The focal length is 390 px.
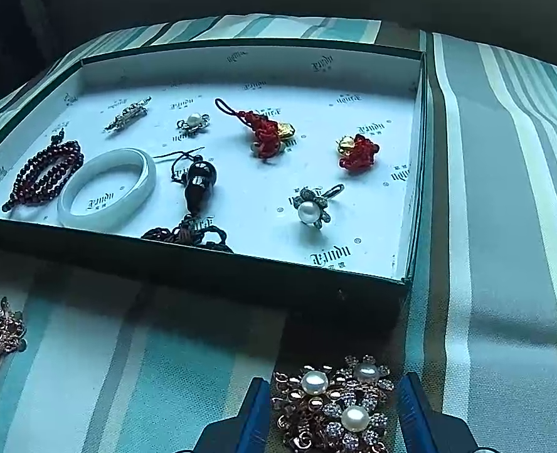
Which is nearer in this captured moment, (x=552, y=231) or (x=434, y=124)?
(x=552, y=231)

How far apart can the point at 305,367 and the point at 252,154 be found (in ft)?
0.464

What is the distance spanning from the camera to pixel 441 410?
123 mm

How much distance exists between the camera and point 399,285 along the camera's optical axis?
12.4cm

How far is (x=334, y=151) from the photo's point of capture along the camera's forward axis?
0.229 metres

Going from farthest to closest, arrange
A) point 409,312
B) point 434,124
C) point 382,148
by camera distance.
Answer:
point 434,124 → point 382,148 → point 409,312

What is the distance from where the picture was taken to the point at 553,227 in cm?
17.8

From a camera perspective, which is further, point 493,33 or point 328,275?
point 493,33

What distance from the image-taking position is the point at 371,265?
0.170 m

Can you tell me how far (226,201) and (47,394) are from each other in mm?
137

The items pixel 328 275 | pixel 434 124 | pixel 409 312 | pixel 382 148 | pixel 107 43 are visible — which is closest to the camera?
pixel 328 275

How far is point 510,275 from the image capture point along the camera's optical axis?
159 mm

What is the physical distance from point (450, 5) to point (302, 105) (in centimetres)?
47.6

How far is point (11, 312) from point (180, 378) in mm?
120

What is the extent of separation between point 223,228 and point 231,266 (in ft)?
0.178

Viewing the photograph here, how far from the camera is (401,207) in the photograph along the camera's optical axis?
19.2cm

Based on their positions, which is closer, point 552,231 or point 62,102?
point 552,231

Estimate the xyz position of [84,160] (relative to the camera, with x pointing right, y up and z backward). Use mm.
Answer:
(-146, 54, -261)

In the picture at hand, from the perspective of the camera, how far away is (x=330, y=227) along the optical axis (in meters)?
0.188

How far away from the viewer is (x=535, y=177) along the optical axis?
0.207 metres

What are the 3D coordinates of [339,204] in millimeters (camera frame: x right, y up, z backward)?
(31, 12, -198)

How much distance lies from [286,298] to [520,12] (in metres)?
0.663

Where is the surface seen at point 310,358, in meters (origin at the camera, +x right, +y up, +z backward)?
(0.012, -0.052, -0.145)
